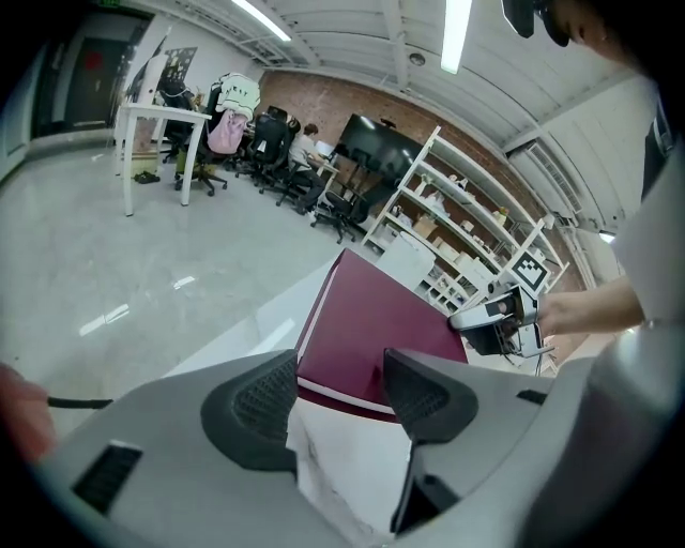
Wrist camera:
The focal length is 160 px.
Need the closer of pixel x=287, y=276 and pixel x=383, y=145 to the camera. Pixel x=287, y=276.
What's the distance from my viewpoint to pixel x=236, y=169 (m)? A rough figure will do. 2.5 m.
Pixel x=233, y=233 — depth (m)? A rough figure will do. 1.2 m.
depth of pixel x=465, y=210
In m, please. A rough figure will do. 2.3 m.
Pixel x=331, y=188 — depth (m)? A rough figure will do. 3.0 m.
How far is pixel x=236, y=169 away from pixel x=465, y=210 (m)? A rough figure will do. 4.3 m.
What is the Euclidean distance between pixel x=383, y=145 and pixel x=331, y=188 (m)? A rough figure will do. 1.3 m.
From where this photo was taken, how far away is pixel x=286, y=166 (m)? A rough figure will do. 2.1 m.
